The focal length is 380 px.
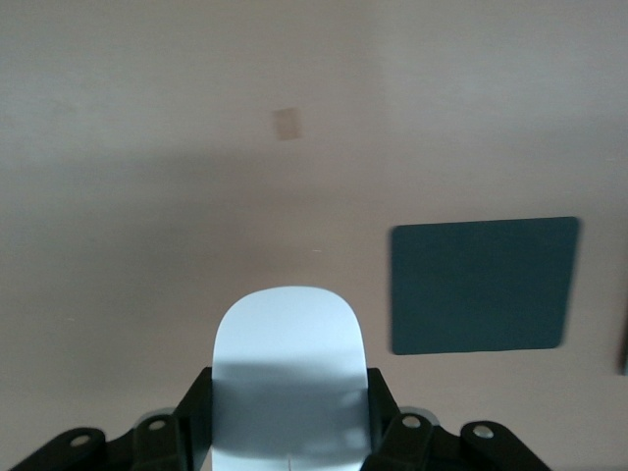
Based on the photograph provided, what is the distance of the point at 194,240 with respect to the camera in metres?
0.422

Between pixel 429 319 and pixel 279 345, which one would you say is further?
pixel 429 319

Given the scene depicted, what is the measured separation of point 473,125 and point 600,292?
250mm

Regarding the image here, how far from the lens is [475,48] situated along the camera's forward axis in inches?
14.02

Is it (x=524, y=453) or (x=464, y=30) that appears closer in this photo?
(x=524, y=453)

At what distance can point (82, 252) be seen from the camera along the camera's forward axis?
1.408ft

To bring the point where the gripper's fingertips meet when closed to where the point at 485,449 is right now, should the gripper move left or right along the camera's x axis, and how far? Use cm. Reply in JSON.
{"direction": "right", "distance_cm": 5.3}

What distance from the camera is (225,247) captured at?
424 mm

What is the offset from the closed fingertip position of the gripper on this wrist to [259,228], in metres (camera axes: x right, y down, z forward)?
(-0.052, -0.075, 0.251)

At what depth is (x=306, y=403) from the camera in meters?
0.141

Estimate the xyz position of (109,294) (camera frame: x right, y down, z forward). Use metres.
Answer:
(-0.245, 0.065, 0.445)

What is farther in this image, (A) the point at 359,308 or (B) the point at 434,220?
(A) the point at 359,308

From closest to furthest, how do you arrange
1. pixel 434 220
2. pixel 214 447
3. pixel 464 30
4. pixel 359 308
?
pixel 214 447 → pixel 464 30 → pixel 434 220 → pixel 359 308

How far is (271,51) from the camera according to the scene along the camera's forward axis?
0.361 metres

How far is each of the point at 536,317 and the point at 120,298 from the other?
1.608 ft

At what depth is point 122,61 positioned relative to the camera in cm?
36.6

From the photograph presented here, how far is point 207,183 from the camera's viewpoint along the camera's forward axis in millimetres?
401

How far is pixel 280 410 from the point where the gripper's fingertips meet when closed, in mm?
24

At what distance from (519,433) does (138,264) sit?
526 mm

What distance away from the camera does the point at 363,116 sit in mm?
377

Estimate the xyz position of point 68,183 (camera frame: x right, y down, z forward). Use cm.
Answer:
(-26.7, -6.1, 40.4)

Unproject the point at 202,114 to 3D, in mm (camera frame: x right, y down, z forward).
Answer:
(-115, -126, 380)

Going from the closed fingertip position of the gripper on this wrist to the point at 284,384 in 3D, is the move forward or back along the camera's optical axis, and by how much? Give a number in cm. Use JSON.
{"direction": "back", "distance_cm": 2.1}

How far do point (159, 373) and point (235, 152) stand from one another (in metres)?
0.296

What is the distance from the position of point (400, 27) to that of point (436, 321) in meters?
0.315

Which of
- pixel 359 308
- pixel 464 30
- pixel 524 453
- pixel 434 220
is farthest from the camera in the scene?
pixel 359 308

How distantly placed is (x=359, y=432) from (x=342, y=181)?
0.955ft
